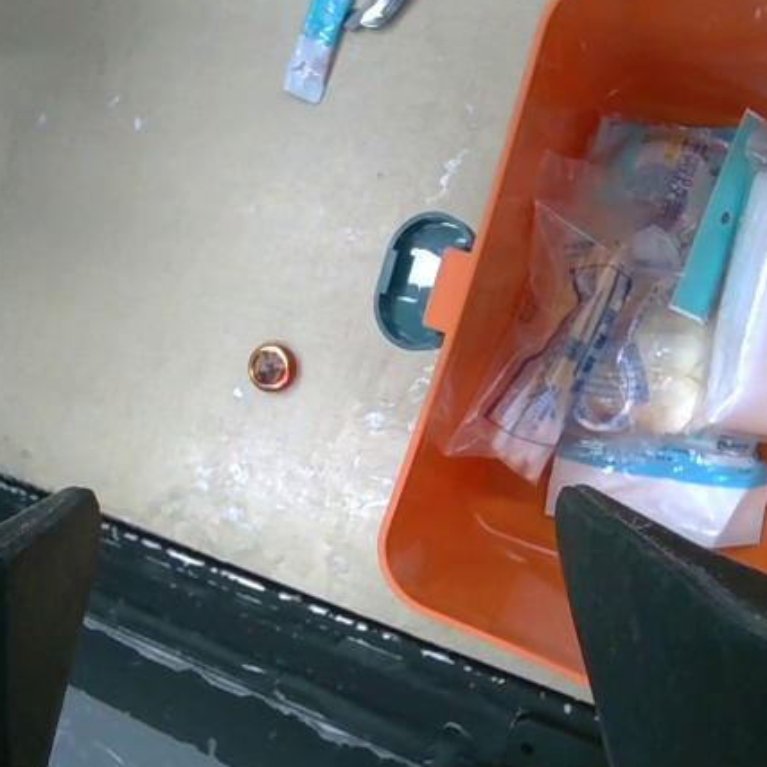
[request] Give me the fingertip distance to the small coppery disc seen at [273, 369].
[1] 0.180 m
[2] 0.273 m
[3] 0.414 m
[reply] [2] 0.273 m
